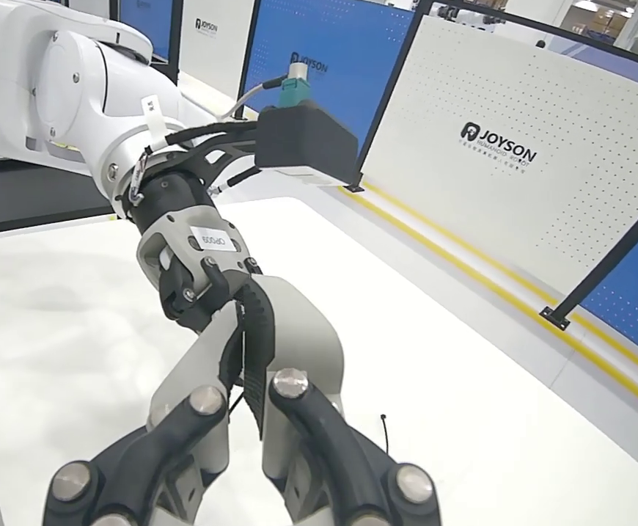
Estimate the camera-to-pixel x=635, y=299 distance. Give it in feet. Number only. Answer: 5.2
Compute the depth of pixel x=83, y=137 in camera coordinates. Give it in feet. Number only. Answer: 0.7
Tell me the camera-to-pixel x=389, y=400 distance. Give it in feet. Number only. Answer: 1.3
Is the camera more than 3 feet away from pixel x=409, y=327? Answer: No
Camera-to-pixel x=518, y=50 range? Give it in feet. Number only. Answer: 5.3
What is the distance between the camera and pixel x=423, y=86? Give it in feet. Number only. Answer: 6.0
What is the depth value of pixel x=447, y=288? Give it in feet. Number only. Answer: 5.8
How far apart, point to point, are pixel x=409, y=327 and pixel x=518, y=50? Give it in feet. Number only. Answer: 5.3
